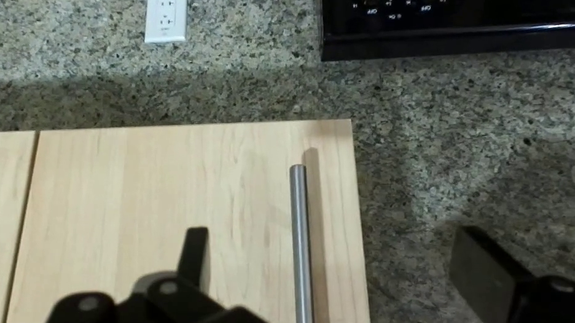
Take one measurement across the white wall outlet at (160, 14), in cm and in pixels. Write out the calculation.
Physical span ≈ 7.0 cm
Opposite edges: (145, 14), (186, 14)
Apparent span = 186 − 145 = 41 px
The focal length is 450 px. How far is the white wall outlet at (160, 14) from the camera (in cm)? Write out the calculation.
Depth = focal length × physical span ÷ apparent span = 450 × 7.0 ÷ 41 = 76.8 cm
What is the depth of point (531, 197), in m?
0.626
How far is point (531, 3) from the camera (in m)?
0.612
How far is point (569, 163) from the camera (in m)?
0.636
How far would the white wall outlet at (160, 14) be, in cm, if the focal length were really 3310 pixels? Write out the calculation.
Depth = focal length × physical span ÷ apparent span = 3310 × 7.0 ÷ 41 = 565.1 cm
